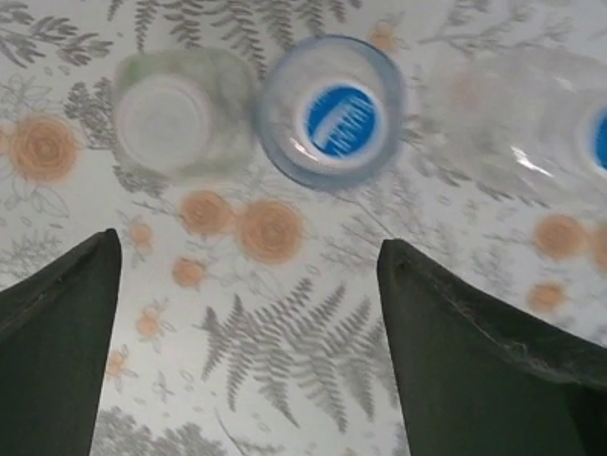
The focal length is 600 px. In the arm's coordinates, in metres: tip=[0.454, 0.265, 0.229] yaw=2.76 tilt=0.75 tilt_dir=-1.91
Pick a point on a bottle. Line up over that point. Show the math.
Bottle: pixel (537, 122)
Where the gripper would land: (268, 160)
Error right in the picture ≈ 0.159 m
Error up in the picture ≈ 0.024 m
Picture right, in the arm's axes = (cos(yaw), sin(yaw)) = (cos(2.76), sin(2.76)) = (-0.928, 0.372)
Picture up, in the arm's axes = (-sin(yaw), cos(yaw)) = (-0.372, -0.928)
Move = error right × picture right + error up × picture up = 0.159 × (-0.928, 0.372) + 0.024 × (-0.372, -0.928) = (-0.156, 0.037) m
Goal = tip + move = (0.454, 0.265) + (-0.156, 0.037) = (0.298, 0.302) m
Distance to move = √((-0.156)² + 0.037²) = 0.160 m
Lined up before the move (within 0.02 m)? 0.160 ≥ 0.02, so no
